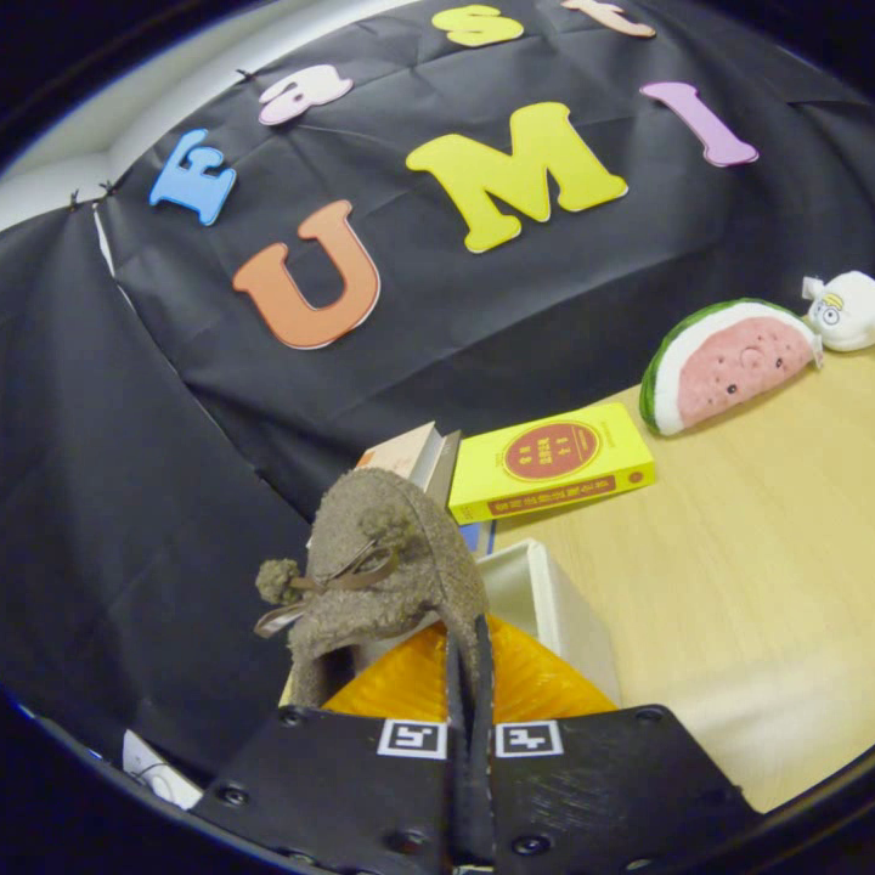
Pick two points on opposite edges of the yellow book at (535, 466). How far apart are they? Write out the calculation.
Physical size ≈ 26.3 cm
Opposite edges: (452, 487), (644, 440)
Size in pixels = √((644 − 452)² + (487 − 440)²) = 198 px
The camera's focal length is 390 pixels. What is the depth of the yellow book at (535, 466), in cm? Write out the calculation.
Distance from the camera = focal length × physical size ÷ size in pixels = 390 × 26.3 ÷ 198 = 51.8 cm
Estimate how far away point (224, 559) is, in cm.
76.5
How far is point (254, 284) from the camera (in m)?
0.720
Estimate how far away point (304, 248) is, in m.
0.683
